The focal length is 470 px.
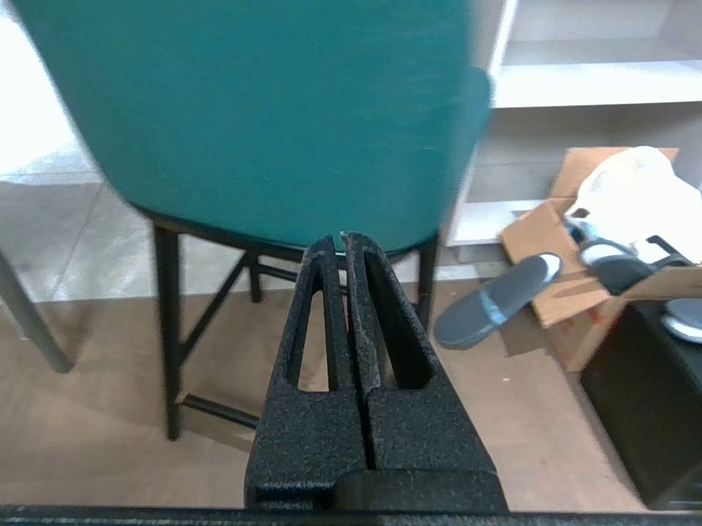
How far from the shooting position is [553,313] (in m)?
0.913

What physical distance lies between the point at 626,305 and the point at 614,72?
0.515 meters

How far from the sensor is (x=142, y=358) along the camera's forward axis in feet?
3.161

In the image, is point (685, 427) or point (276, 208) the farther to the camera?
point (685, 427)

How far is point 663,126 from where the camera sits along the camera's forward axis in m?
1.206

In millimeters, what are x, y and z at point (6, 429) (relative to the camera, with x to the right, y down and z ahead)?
(-648, 313, 824)

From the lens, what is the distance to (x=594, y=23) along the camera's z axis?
117.5cm

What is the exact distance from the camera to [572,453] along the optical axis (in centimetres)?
87.9

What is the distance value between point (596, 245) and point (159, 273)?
714mm

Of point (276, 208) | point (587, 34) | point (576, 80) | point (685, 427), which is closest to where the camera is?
point (276, 208)

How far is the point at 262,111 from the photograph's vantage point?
322 mm

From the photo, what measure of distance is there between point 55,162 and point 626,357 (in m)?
1.685

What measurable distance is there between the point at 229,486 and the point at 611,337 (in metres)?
0.733

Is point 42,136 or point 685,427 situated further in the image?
point 42,136

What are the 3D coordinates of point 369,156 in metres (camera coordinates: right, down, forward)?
(0.013, -0.076, 0.340)

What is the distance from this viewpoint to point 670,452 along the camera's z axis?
765 mm

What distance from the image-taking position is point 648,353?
0.806 m

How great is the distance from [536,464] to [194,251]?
0.912 meters

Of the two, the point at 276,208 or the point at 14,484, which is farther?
the point at 14,484

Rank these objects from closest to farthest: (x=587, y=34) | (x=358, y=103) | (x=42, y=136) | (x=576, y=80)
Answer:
(x=358, y=103)
(x=576, y=80)
(x=587, y=34)
(x=42, y=136)

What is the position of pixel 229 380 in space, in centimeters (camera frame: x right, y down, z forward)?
(-24.6, 23.9, 93.6)

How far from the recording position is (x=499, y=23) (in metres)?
0.812

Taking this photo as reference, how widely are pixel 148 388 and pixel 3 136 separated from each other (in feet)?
4.369
